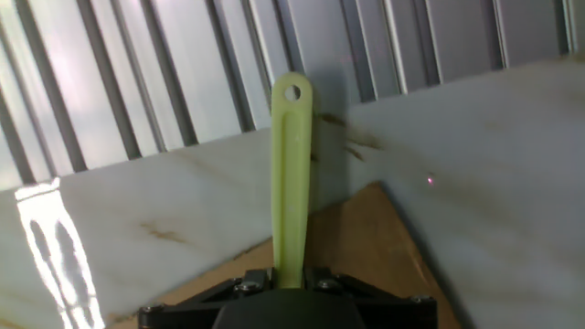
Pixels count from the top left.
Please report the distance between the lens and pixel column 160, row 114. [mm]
272 mm
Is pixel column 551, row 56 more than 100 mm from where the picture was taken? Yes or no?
Yes
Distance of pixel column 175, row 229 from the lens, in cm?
28.6 cm
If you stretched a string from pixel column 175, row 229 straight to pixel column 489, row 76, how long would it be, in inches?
8.9 in
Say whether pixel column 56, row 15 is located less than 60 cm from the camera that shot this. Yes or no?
Yes
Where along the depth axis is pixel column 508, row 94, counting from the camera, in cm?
25.4 cm
